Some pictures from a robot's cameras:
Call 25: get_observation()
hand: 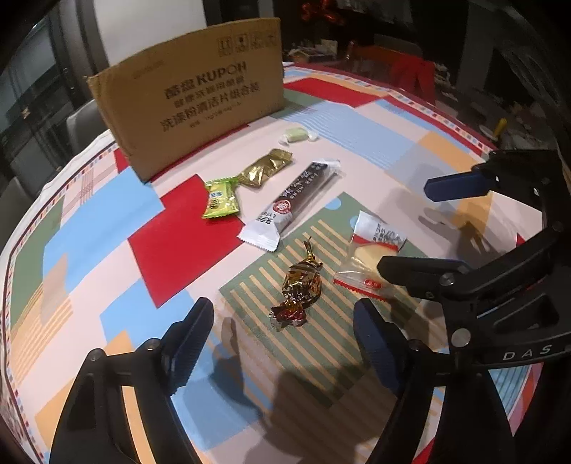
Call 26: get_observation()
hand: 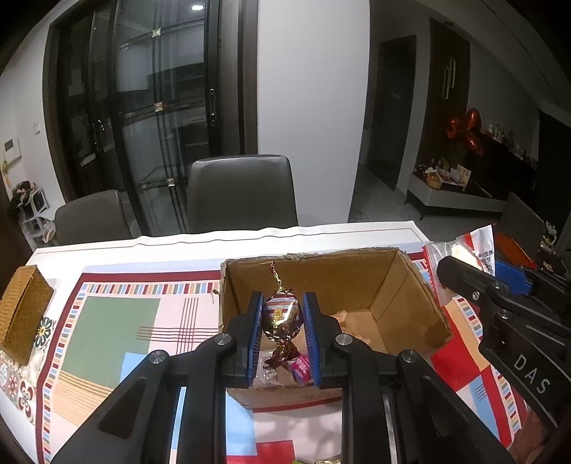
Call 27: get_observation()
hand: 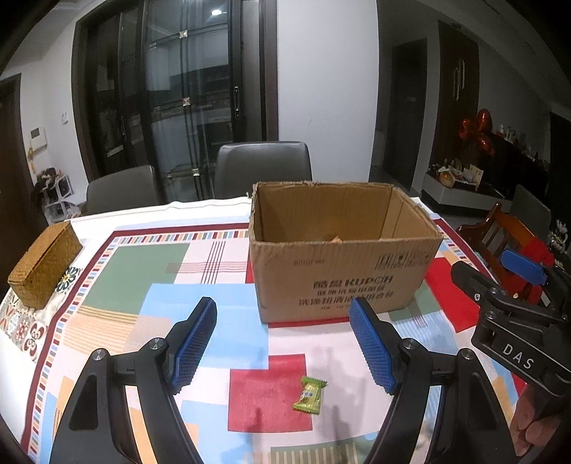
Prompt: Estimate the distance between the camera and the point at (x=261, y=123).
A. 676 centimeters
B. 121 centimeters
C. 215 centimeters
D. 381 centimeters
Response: B

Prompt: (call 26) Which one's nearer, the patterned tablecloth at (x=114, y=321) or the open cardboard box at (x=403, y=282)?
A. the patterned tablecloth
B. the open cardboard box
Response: B

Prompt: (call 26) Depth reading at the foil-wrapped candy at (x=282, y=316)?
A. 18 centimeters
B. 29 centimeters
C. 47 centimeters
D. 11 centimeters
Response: D

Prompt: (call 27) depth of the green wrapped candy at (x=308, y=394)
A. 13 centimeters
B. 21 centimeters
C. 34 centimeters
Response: B

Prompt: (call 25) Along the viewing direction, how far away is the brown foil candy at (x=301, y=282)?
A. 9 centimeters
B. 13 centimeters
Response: B

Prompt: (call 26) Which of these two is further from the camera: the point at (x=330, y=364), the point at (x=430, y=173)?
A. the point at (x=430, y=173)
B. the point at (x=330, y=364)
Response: A

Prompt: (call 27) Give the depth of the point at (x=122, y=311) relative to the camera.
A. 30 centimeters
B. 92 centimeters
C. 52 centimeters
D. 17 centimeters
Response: A

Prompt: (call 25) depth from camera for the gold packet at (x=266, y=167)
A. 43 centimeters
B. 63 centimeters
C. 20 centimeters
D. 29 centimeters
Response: C

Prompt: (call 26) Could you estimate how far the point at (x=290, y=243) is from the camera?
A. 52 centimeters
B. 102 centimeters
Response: A

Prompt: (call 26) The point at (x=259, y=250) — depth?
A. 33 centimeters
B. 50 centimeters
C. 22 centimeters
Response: B

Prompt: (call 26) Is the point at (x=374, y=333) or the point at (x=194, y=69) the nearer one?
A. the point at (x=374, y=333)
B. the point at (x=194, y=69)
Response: A

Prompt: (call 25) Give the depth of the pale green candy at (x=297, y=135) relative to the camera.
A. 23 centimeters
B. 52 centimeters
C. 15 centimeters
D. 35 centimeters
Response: A

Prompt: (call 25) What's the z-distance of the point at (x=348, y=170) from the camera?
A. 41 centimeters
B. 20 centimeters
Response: B

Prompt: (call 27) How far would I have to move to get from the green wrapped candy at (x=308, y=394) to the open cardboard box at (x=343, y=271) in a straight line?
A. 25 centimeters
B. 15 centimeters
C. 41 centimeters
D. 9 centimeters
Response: B

